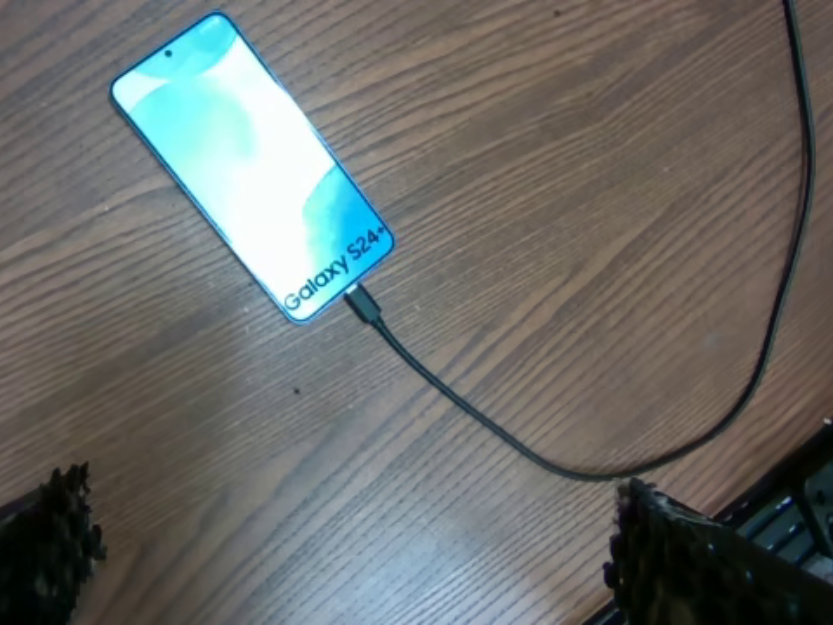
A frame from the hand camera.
What lateral and vertical jog brings the TCP onto the line toward the phone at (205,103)?
Options: left: 0.080 meters / up: 0.041 meters | right: 0.080 meters / up: 0.041 meters | right: 0.080 meters / down: 0.041 meters | left: 0.080 meters / down: 0.041 meters
left: 0.080 meters / up: 0.041 meters
What depth does the camera see the phone at?
Options: 0.139 meters | 0.095 meters | 0.202 meters | 0.293 meters
0.293 meters
